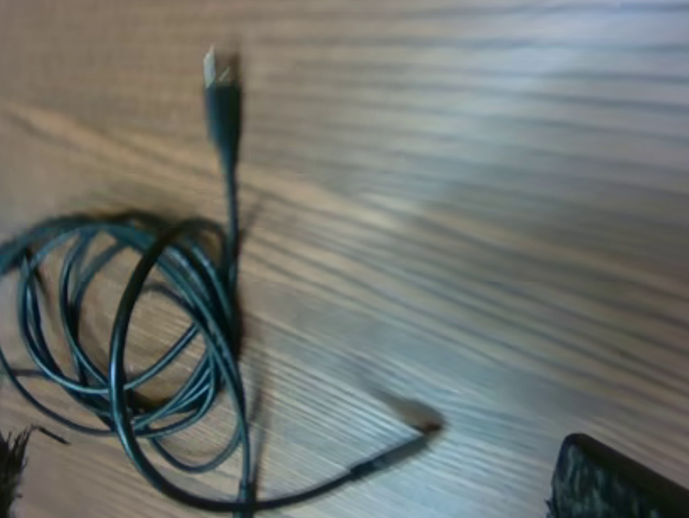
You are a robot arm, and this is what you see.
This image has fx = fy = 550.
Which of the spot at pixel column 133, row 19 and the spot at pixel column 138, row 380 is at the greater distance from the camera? The spot at pixel column 138, row 380 is the more distant one.
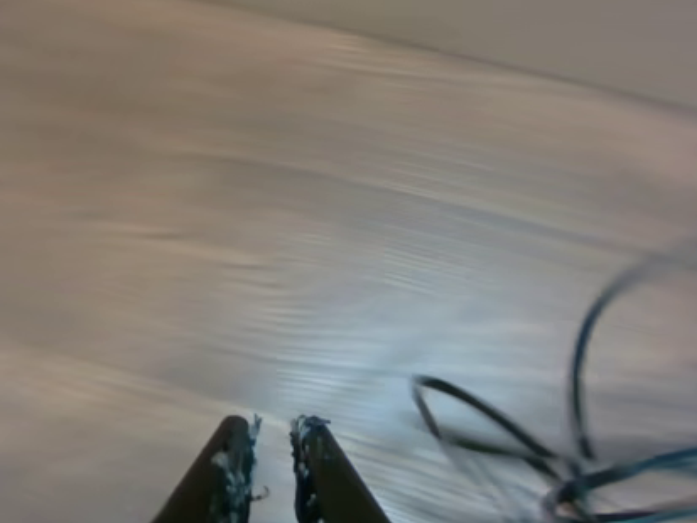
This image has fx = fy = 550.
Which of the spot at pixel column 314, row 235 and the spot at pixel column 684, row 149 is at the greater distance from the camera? The spot at pixel column 684, row 149 is the more distant one.
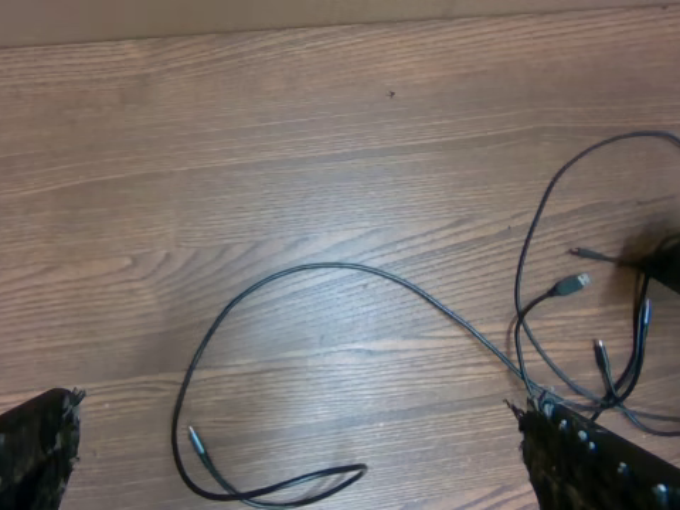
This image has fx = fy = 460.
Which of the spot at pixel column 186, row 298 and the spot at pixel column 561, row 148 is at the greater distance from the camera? The spot at pixel column 561, row 148 is the more distant one.
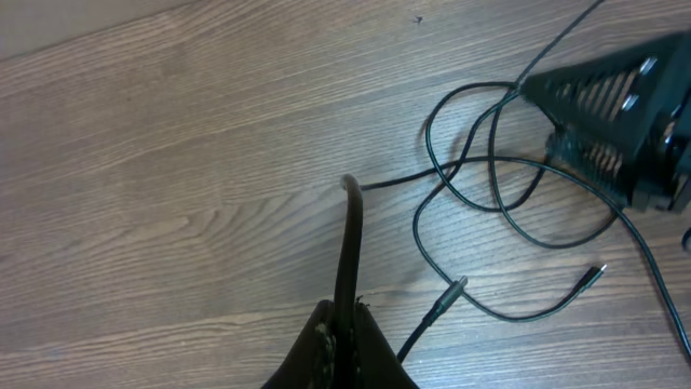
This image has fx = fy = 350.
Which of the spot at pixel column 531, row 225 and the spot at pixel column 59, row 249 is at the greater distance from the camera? The spot at pixel column 59, row 249 is the more distant one.
